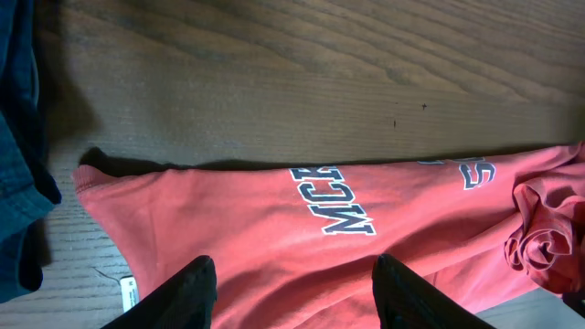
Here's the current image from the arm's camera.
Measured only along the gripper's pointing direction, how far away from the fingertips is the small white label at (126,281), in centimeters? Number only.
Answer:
7.9
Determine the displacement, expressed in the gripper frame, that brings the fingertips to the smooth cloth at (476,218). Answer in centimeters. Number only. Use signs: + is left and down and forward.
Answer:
[-19.4, 11.7, 18.6]
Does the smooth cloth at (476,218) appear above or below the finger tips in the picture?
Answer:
above
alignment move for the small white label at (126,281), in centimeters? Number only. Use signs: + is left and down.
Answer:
[11.8, 9.3]
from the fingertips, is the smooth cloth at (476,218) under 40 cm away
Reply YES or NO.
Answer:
YES
